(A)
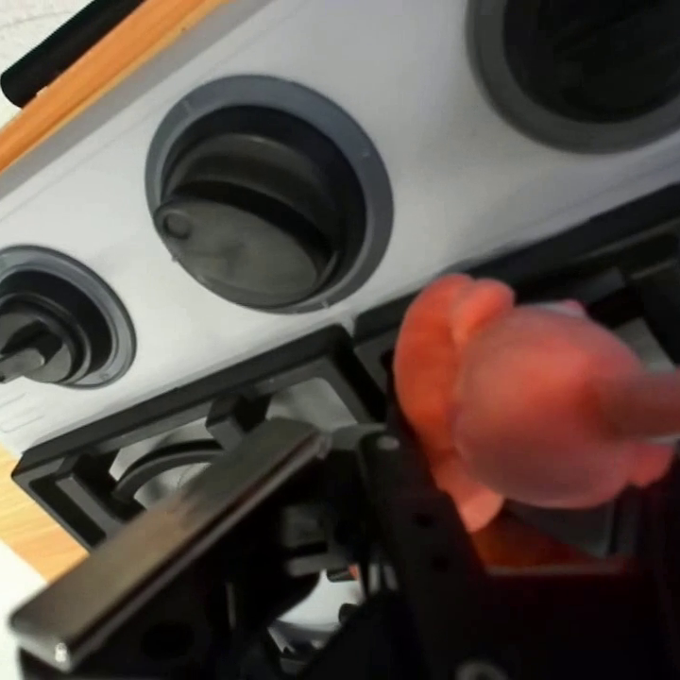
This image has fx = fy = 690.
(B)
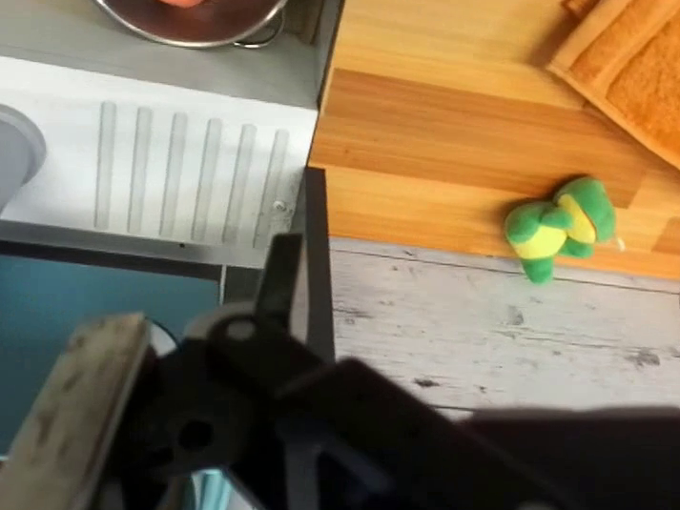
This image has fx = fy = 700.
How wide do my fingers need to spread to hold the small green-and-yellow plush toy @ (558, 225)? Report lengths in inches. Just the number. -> 1.6
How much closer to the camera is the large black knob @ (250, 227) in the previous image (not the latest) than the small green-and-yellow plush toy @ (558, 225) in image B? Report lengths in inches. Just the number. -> 10.1
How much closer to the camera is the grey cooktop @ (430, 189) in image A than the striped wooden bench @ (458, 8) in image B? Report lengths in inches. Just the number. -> 8.0
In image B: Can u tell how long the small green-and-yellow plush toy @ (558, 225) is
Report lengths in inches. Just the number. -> 2.4
